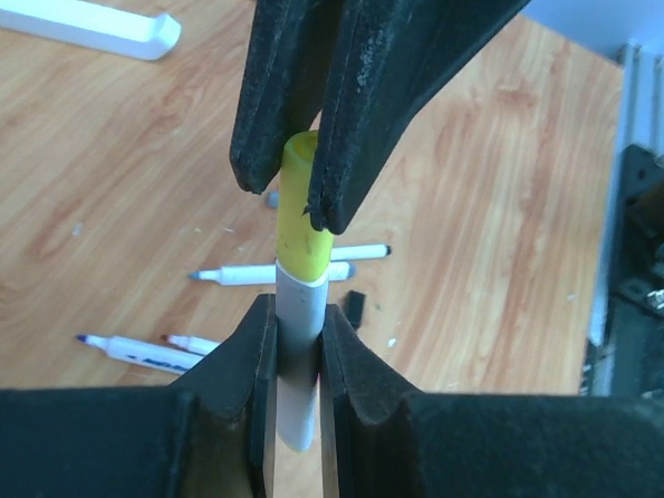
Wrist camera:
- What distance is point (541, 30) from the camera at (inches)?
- 23.2 in
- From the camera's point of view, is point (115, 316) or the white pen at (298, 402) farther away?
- point (115, 316)
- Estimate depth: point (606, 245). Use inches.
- 17.1 in
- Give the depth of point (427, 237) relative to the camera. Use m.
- 0.379 m
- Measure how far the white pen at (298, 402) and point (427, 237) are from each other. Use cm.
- 26.6 cm
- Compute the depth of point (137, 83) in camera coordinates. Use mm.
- 371 mm
